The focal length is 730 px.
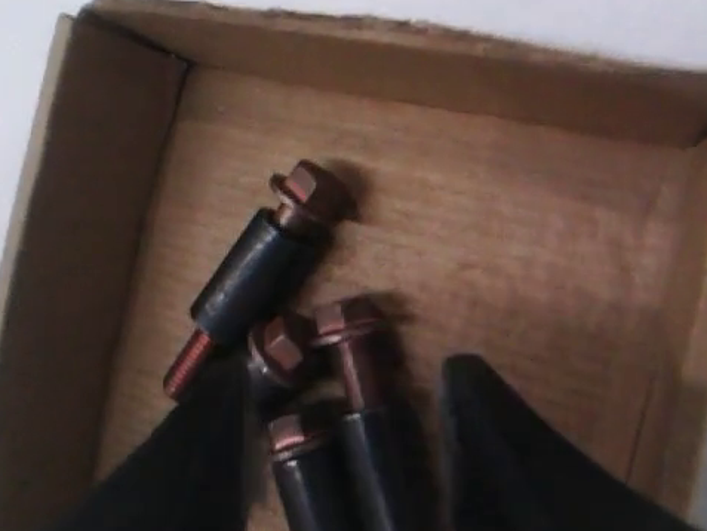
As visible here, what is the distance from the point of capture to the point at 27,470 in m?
0.203

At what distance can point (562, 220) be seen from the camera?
0.170 meters

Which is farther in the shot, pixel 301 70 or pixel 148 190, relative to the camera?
pixel 148 190

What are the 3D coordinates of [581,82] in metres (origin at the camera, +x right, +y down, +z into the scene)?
(0.043, -0.034, 0.135)

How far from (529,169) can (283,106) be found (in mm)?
71

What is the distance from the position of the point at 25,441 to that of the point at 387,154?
0.408 ft

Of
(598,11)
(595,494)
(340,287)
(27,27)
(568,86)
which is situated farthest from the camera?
(27,27)

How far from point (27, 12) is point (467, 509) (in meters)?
0.219

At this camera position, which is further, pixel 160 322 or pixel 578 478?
pixel 160 322

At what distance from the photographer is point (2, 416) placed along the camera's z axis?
7.56 inches

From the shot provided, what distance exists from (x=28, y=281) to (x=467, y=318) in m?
0.112

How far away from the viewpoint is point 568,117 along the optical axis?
15.8cm

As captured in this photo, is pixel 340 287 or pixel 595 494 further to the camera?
pixel 340 287

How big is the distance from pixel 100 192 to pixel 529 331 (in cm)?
11.9

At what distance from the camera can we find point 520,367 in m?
0.173

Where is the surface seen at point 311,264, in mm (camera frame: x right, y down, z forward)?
(-11, 0, 193)

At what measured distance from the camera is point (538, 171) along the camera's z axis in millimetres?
172

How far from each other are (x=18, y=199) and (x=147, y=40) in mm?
54

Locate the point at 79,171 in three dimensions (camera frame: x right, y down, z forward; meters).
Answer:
(-0.073, -0.025, 0.191)

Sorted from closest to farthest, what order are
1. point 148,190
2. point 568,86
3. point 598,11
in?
1. point 568,86
2. point 598,11
3. point 148,190

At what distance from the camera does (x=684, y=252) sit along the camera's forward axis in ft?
0.485

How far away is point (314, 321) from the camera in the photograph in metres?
0.193

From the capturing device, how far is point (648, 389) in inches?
6.35
